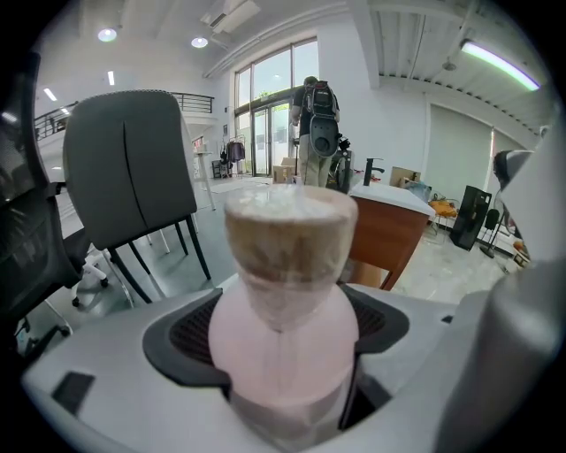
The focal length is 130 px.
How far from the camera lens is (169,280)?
658 mm

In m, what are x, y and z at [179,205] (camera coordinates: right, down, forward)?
(-0.353, -0.062, 0.395)

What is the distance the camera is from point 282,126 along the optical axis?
3651mm

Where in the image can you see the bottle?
[286, 292]

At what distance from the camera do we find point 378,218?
0.553 m

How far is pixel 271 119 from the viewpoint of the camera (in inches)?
147.05

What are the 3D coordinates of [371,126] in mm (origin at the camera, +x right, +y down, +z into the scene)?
(1932, -2056, 2127)

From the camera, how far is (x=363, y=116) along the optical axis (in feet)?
6.974

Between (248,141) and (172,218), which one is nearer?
(172,218)

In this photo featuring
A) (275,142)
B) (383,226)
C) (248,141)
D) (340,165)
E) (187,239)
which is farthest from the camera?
(248,141)

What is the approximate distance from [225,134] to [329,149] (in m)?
5.272

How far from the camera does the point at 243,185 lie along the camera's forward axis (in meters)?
3.503

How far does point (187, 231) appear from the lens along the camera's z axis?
1.204 m

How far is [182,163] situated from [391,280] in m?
1.146

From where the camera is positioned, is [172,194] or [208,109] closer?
[172,194]

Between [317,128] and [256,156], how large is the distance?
13.712 ft

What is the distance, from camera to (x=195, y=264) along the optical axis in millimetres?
807

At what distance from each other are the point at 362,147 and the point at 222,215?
308.6 centimetres
